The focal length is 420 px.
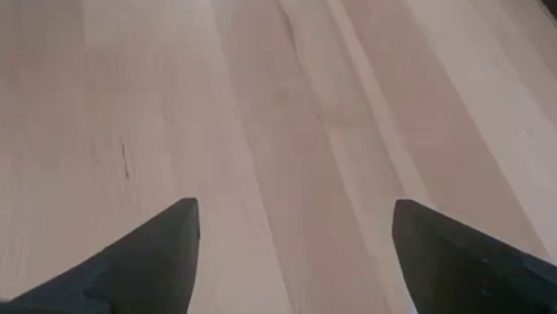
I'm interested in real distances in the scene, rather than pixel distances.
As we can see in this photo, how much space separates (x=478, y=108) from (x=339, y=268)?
0.454 ft

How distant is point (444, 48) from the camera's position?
0.289 metres

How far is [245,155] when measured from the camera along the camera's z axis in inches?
9.52

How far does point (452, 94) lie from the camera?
271 millimetres

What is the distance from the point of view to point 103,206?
222 mm

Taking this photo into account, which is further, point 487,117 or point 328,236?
point 487,117

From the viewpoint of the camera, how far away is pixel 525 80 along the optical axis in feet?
0.918

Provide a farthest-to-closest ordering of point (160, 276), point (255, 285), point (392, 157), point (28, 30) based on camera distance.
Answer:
point (28, 30) → point (392, 157) → point (255, 285) → point (160, 276)

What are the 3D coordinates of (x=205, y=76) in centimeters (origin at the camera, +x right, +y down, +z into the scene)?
(-4.8, -5.2, 26.7)

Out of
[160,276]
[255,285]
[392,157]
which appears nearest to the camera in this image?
[160,276]

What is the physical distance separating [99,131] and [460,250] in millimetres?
220

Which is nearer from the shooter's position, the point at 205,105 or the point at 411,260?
the point at 411,260

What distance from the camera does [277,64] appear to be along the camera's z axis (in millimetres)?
275

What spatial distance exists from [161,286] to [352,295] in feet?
0.485

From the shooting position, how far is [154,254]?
77mm

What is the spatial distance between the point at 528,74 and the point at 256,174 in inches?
7.59

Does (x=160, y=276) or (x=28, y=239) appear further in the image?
(x=28, y=239)

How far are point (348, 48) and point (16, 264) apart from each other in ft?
0.780

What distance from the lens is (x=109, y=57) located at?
26.9cm

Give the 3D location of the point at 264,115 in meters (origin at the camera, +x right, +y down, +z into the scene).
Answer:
(-0.009, -0.025, 0.255)

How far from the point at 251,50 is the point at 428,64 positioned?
11.8 cm

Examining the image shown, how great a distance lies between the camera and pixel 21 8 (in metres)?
0.285

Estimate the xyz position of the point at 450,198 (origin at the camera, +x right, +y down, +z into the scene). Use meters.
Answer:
(0.095, 0.023, 0.238)
